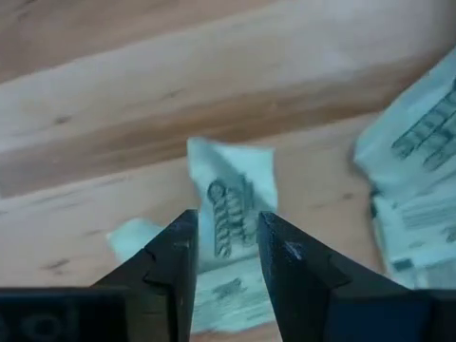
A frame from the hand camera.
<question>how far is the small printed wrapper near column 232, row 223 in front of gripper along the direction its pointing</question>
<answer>0.010 meters</answer>
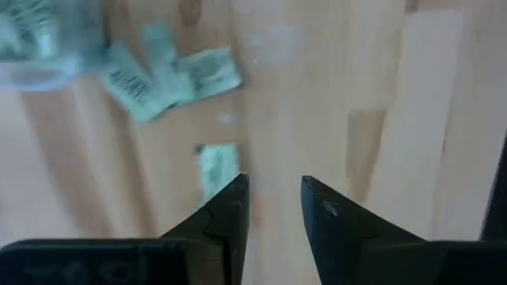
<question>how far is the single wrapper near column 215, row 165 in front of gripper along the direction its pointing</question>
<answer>0.107 meters</answer>
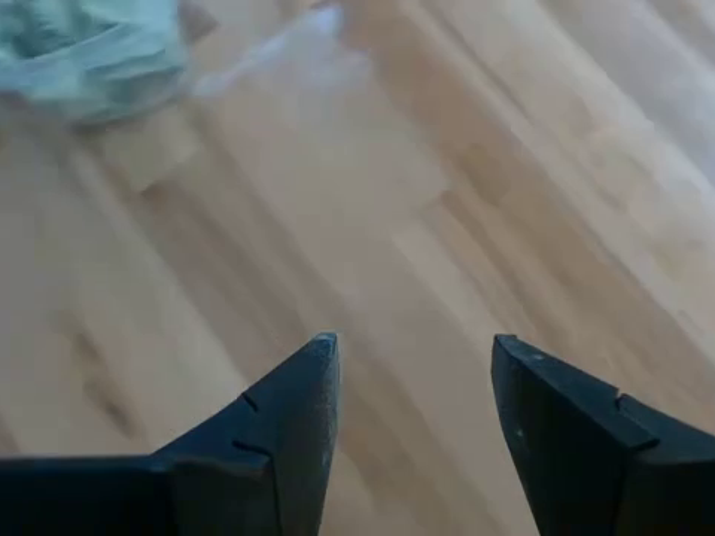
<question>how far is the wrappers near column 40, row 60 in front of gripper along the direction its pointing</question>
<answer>0.122 meters</answer>
